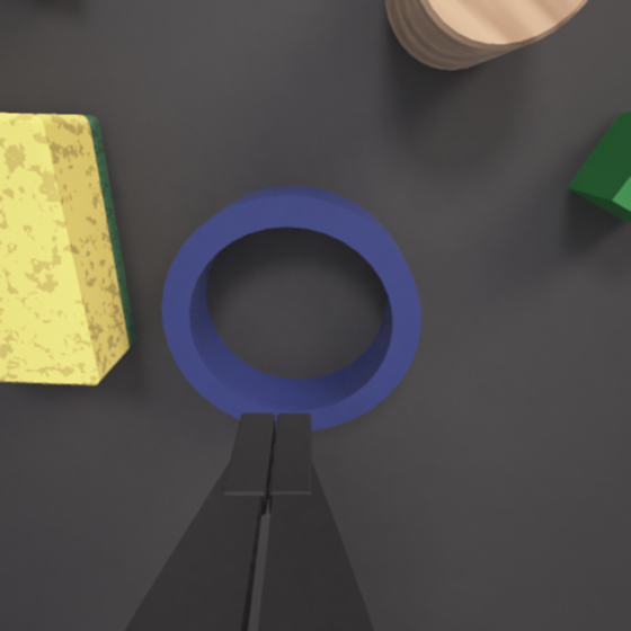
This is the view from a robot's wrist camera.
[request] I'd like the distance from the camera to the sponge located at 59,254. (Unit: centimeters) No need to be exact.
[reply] 14 cm
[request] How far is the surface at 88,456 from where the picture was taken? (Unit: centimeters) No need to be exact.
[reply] 22 cm
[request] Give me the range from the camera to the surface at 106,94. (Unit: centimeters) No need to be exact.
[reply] 15 cm
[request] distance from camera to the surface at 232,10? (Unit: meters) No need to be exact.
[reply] 0.14 m
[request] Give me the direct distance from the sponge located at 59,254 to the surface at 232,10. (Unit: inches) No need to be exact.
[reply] 4 in
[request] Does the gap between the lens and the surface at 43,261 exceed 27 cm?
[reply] no
